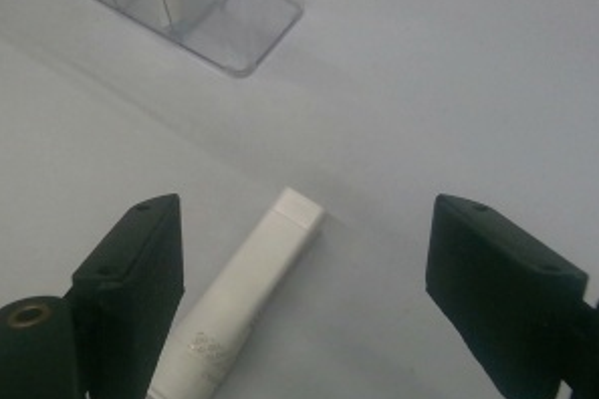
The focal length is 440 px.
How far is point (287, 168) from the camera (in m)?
0.198
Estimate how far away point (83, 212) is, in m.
0.192
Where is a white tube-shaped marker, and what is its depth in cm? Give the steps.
Position in the image: (208, 337)
Edges: (210, 286), (254, 314)
Apparent size = sqrt((254 - 210)^2 + (314 - 286)^2) = 52 px
Actual size: about 1.9 cm
Distance from the camera = focal length * actual size / apparent size = 440 * 1.9 / 52 = 16.1 cm
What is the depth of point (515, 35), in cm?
22.5
